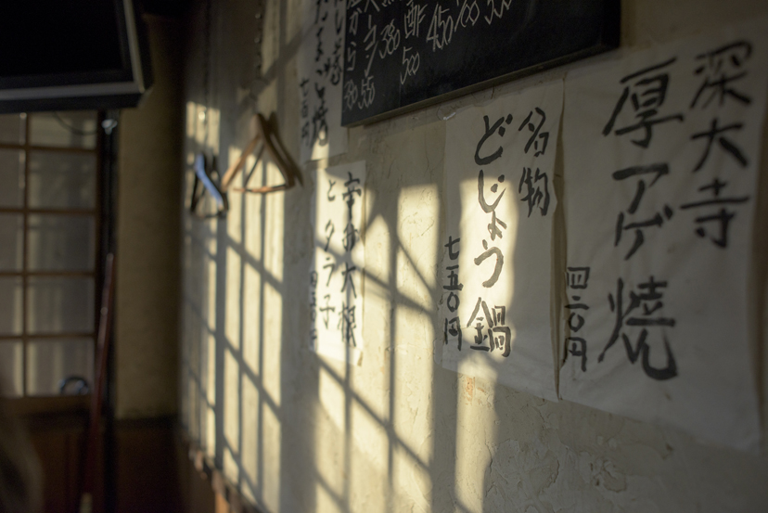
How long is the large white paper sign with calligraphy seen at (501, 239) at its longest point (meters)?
0.540m
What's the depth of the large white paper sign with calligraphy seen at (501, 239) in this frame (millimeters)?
1320mm
